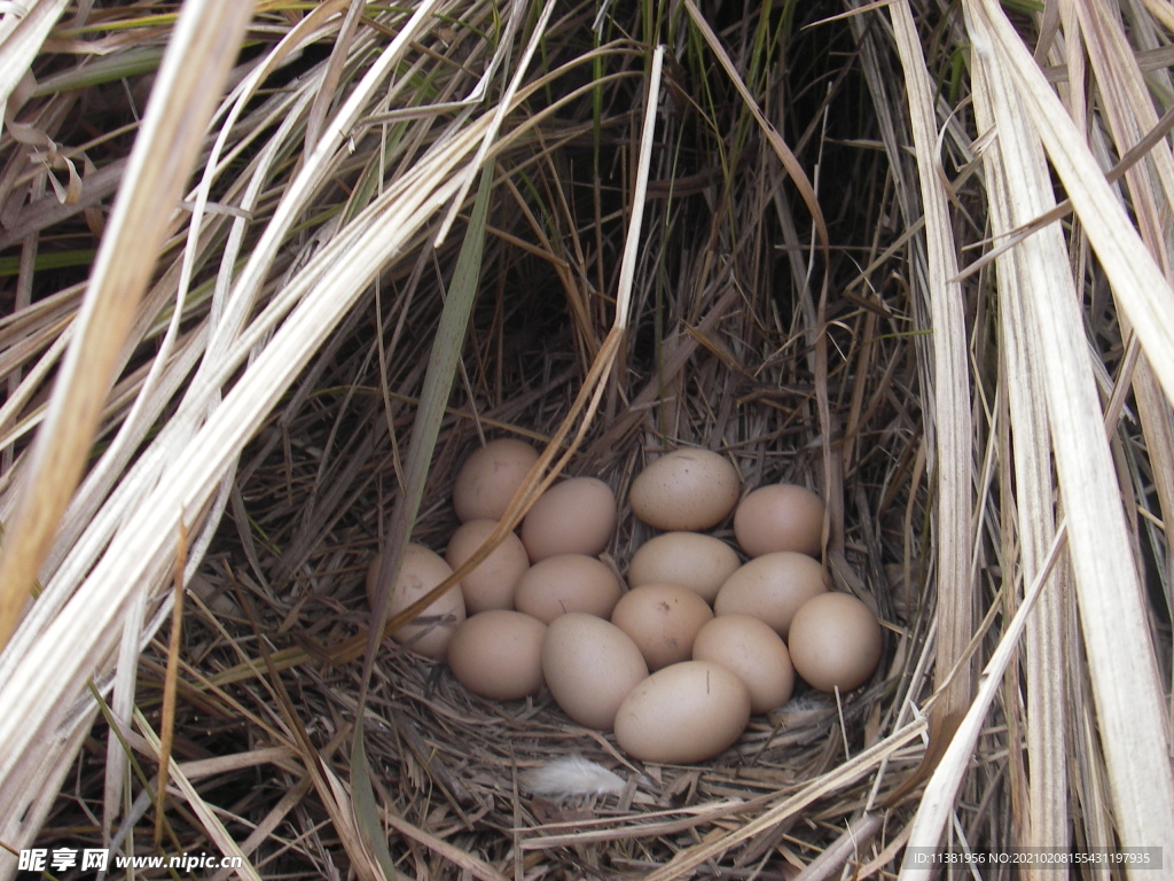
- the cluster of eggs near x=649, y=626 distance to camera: 22.3 inches
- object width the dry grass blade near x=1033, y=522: 0.5 inches
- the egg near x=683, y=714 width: 1.5 inches
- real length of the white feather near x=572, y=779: 1.6 inches
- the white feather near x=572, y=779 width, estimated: 0.7 inches
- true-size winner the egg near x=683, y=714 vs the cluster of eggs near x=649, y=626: the cluster of eggs
